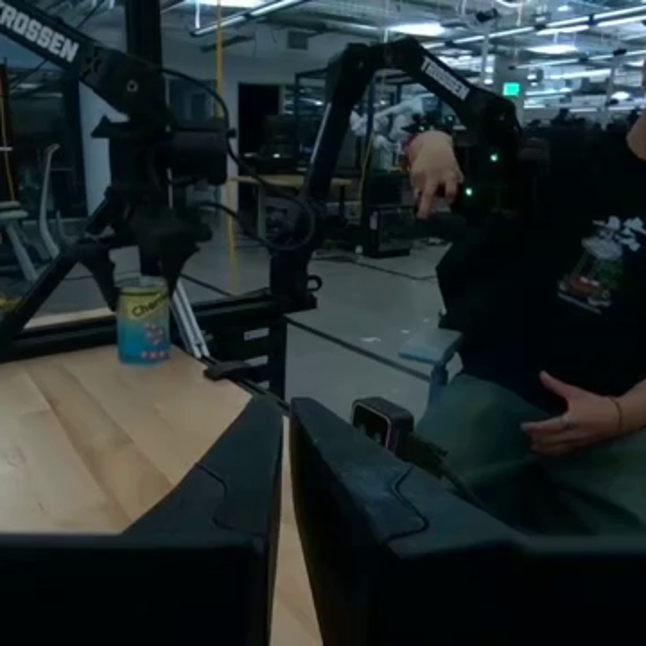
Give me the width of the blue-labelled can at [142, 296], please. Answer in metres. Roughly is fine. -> 0.06 m
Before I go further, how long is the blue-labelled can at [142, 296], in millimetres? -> 105 mm
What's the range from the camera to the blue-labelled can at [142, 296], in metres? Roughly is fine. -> 0.69 m
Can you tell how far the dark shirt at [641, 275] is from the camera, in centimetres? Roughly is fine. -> 74 cm
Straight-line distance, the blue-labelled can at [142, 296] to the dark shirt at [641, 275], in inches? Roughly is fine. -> 25 in
